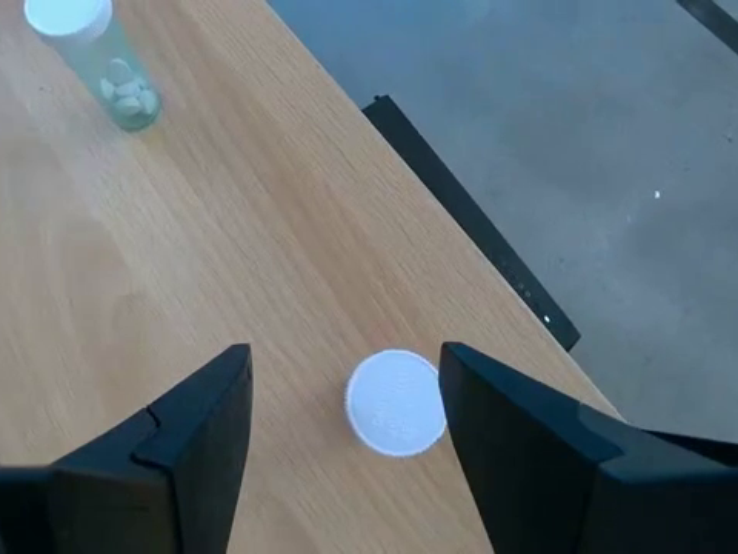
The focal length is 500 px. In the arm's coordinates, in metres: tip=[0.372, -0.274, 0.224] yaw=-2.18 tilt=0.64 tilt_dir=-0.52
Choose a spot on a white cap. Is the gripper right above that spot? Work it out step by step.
White cap: at (397, 403)
Going straight down, the gripper lands at: (353, 371)
Offset right in the picture ~ 0.010 m
Offset up in the picture ~ -0.008 m
Picture right, in the arm's axes = (cos(yaw), sin(yaw)) = (cos(-2.18), sin(-2.18)) = (-0.572, -0.820)
Picture up, in the arm's axes = (-sin(yaw), cos(yaw)) = (0.820, -0.572)
Move = offset right * picture right + offset up * picture up = 0.010 * (-0.572, -0.820) + (-0.008) * (0.820, -0.572) = (-0.012, -0.004) m
New position = tip + move = (0.372, -0.274) + (-0.012, -0.004) = (0.360, -0.278) m
Distance to move = sqrt((-0.012)**2 + (-0.004)**2) = 0.013 m
Lined up (within 0.02 m)? 0.013 < 0.02, so yes
